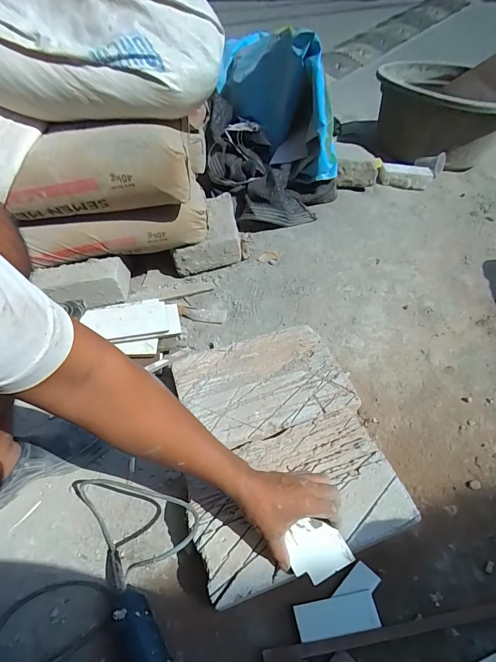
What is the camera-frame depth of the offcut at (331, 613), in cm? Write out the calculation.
Edge pixels: (296, 625), (376, 608)
Actual span across the view ≈ 11.1 cm
Span in the image = √((376 - 296)² + (625 - 608)²) = 82 px
Focal length ≈ 350 px
Distance from the camera = focal length · actual span / span in the image = 350 · 11.1 / 82 = 47.4 cm
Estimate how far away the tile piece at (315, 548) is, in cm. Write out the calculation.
Edge pixels: (295, 522), (330, 577)
Actual span across the view ≈ 8.4 cm
Span in the image = √((330 - 295)² + (577 - 522)²) = 65 px
Distance from the camera = focal length · actual span / span in the image = 350 · 8.4 / 65 = 45.2 cm
